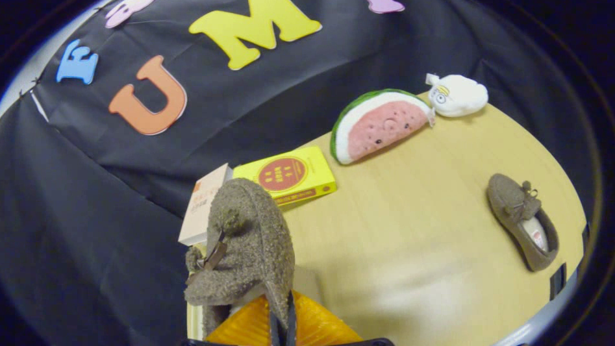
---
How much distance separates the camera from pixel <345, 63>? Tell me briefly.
Pixel <345, 63> has a depth from the camera of 0.644 m.

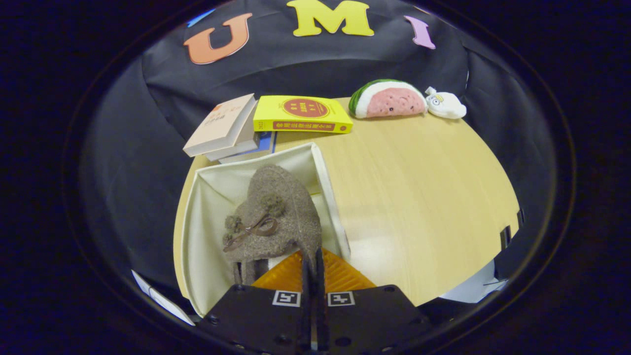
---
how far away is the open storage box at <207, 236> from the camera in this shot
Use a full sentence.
The distance from the camera to the open storage box at <207, 236> is 0.183 m.

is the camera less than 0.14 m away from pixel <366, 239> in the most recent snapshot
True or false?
False.

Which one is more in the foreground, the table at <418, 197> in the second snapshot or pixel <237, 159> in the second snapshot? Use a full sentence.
Measured from the camera, the closer of the table at <418, 197> in the second snapshot and pixel <237, 159> in the second snapshot is the table at <418, 197> in the second snapshot.

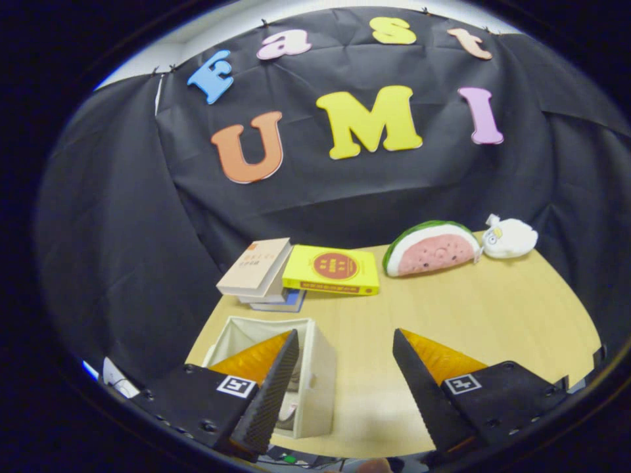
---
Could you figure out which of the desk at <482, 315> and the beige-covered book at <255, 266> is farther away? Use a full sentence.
Depth comparison of the desk at <482, 315> and the beige-covered book at <255, 266>: the farther is the beige-covered book.

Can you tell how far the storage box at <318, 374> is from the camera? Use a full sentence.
The distance from the camera to the storage box at <318, 374> comes out to 0.283 m.

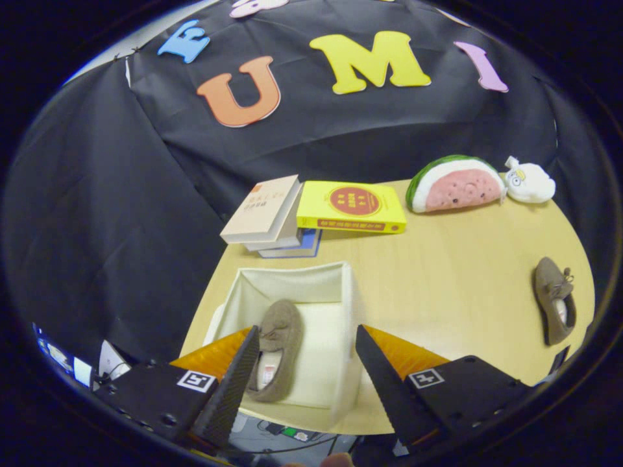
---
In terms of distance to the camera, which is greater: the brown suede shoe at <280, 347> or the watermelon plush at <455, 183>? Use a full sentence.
Depth comparison of the brown suede shoe at <280, 347> and the watermelon plush at <455, 183>: the farther is the watermelon plush.

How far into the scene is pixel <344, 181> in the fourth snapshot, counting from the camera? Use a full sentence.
The camera is separated from pixel <344, 181> in the fourth snapshot by 0.815 m.

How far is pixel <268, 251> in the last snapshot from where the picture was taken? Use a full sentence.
Relative to the camera, pixel <268, 251> in the last snapshot sits at a depth of 0.561 m.

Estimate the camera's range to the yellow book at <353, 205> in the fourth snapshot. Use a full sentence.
The scene depth at the yellow book at <353, 205> in the fourth snapshot is 0.509 m.

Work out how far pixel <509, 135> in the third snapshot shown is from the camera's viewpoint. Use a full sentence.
The distance from the camera to pixel <509, 135> in the third snapshot shown is 0.504 m.

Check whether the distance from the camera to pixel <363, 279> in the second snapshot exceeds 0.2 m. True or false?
False.

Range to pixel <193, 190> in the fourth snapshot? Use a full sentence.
The picture puts pixel <193, 190> in the fourth snapshot at a depth of 0.872 m.

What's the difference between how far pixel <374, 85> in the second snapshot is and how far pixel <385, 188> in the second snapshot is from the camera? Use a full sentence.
The range offset of pixel <374, 85> in the second snapshot beyond pixel <385, 188> in the second snapshot is 0.076 m.

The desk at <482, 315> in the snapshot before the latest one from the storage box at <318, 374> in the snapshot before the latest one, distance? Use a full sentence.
From the desk at <482, 315> in the snapshot before the latest one to the storage box at <318, 374> in the snapshot before the latest one it is 0.409 m.

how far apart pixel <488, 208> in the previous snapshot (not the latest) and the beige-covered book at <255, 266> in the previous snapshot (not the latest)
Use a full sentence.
The Euclidean distance from pixel <488, 208> in the previous snapshot (not the latest) to the beige-covered book at <255, 266> in the previous snapshot (not the latest) measures 0.988 m.

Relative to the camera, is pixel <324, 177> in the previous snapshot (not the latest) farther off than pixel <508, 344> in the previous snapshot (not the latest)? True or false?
True.

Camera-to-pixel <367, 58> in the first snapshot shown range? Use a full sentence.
The scene depth at pixel <367, 58> in the first snapshot shown is 0.633 m.

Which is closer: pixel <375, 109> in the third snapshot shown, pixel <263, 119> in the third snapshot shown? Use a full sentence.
Looking at pixel <375, 109> in the third snapshot shown and pixel <263, 119> in the third snapshot shown, the camera sits closer to pixel <375, 109> in the third snapshot shown.

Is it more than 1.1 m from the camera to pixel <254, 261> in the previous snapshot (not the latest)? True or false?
False.

